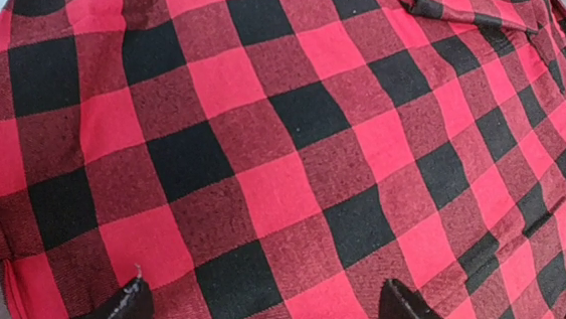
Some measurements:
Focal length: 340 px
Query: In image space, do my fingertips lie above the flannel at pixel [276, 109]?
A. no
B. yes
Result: A
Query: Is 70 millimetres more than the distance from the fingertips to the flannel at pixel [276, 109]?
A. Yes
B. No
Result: B
